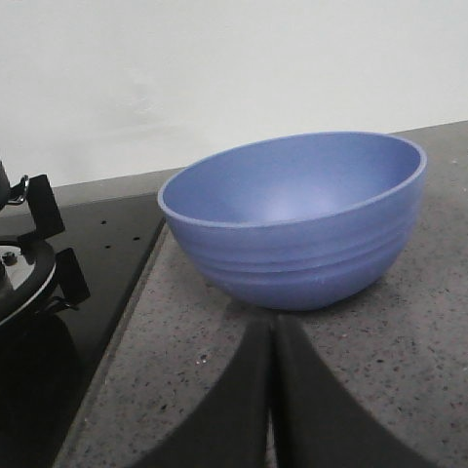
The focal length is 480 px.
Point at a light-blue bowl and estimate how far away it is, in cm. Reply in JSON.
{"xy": [292, 223], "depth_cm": 20.2}
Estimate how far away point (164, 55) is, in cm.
54.6
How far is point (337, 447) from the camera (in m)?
0.065
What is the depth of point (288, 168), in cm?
33.7
